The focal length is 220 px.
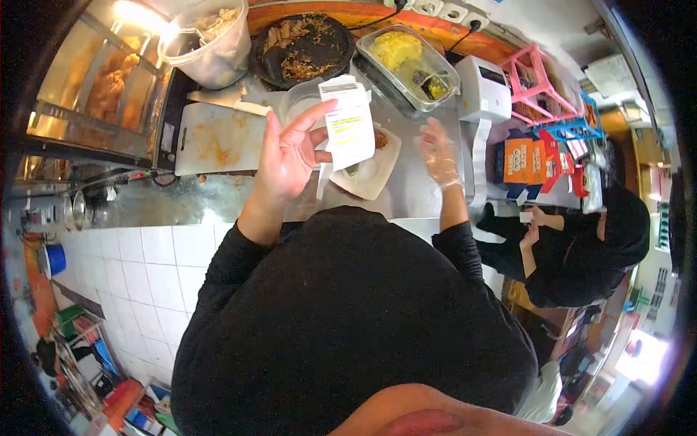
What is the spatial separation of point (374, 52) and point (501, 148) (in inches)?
23.56

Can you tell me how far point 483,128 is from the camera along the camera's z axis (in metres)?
0.638

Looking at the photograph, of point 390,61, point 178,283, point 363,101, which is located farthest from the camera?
point 178,283

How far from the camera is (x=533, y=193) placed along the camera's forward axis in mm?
636

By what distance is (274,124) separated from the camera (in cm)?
20.9

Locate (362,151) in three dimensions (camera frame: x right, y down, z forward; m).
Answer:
(0.021, -0.089, 0.271)

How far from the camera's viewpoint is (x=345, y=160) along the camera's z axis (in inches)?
10.73

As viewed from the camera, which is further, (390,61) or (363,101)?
(390,61)

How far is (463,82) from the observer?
1.892ft

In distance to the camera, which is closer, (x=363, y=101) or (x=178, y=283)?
(x=363, y=101)

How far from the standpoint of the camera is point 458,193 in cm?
39.6

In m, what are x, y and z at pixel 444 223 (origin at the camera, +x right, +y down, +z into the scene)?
(0.199, 0.000, 0.421)

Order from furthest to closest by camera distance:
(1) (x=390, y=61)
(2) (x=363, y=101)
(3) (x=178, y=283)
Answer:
(3) (x=178, y=283) → (1) (x=390, y=61) → (2) (x=363, y=101)

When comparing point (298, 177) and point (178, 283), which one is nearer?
point (298, 177)

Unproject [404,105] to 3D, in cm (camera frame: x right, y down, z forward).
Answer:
(17.7, -35.9, 59.8)

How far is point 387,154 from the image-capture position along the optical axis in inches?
21.26

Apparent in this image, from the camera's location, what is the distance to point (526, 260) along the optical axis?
2.061 feet

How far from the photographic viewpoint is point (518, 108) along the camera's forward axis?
2.156ft

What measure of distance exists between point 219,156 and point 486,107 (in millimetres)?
837

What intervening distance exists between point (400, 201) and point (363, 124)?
56.7 centimetres

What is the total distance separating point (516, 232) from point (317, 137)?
5.029 feet

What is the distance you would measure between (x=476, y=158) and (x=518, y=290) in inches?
54.05

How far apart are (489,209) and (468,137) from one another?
1070 mm
